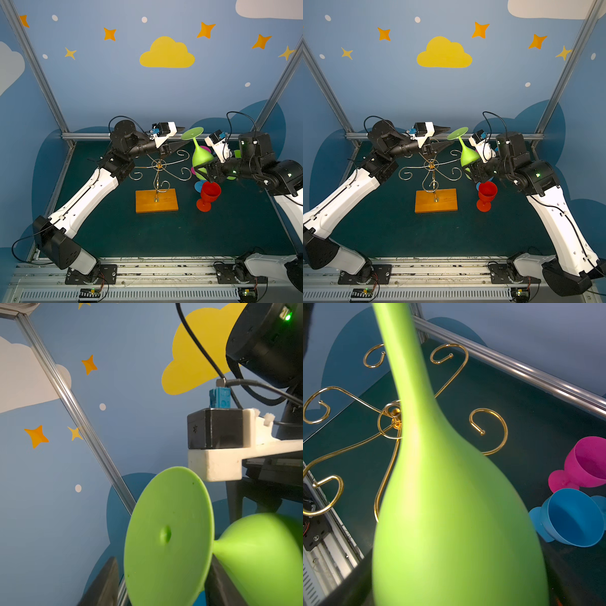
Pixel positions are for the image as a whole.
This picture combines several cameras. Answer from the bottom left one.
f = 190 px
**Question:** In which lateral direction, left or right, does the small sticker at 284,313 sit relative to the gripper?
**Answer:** right

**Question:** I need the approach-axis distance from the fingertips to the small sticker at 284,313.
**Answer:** 9.5 cm

